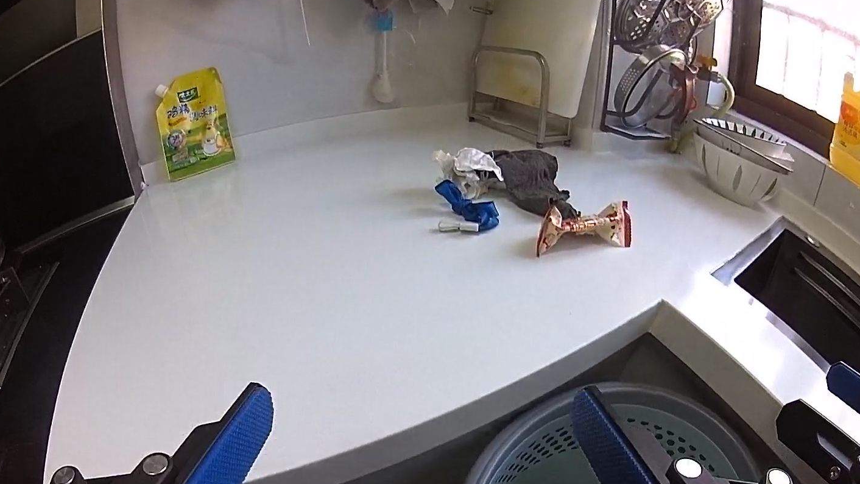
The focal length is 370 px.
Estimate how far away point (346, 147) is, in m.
0.59
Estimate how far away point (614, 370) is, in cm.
31.7
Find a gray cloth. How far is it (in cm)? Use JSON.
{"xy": [529, 172], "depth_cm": 40.1}
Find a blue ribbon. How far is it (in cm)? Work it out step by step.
Location: (485, 214)
Edges: (440, 182), (497, 225)
Size in the image = sqrt((497 - 440)**2 + (225 - 182)**2) = 71 px
True size ~ 7.3 cm
Depth = focal length * true size / size in the image = 370 * 7.3 / 71 = 38.0 cm
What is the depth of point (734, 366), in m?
0.21
